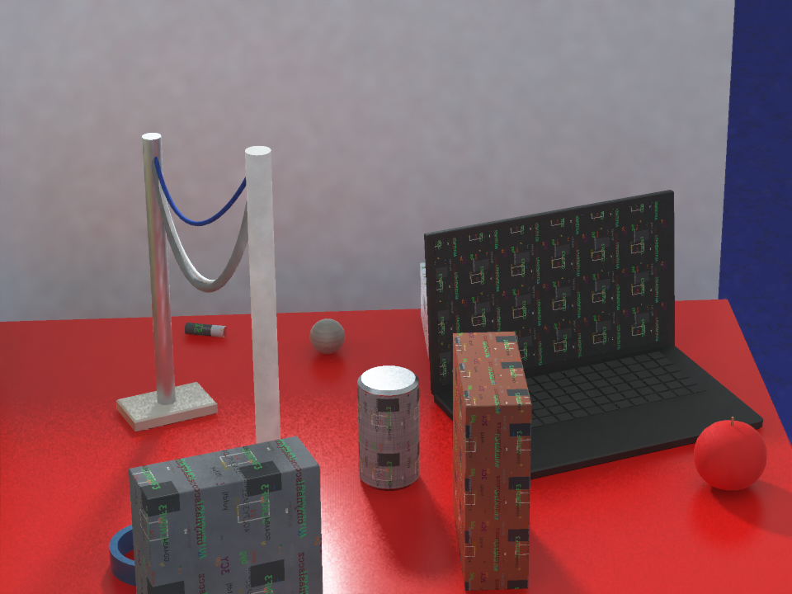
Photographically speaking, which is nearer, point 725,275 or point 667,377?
point 667,377

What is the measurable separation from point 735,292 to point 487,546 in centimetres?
250.4

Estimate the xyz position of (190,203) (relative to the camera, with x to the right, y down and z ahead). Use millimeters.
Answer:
(-263, -120, 2946)

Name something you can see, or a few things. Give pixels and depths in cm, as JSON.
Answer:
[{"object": "battery", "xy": [205, 330], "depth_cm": 283.0}, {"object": "can", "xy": [388, 427], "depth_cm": 245.1}]

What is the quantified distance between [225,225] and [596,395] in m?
0.580

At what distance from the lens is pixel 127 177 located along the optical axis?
292.7 cm

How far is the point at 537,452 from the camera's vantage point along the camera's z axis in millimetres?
2539

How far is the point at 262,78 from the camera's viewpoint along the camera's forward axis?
9.450 feet

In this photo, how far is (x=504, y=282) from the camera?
2.660 m

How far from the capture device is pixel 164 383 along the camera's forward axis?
2.629 metres

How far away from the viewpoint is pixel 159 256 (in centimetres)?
256.2

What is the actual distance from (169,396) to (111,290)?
390 mm

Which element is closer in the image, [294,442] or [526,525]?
[294,442]

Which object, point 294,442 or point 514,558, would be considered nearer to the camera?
point 294,442

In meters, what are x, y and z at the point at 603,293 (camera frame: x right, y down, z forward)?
(0.245, -0.004, 2.717)

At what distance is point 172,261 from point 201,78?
254 mm

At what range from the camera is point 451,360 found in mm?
2663

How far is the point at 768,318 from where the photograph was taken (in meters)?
4.588
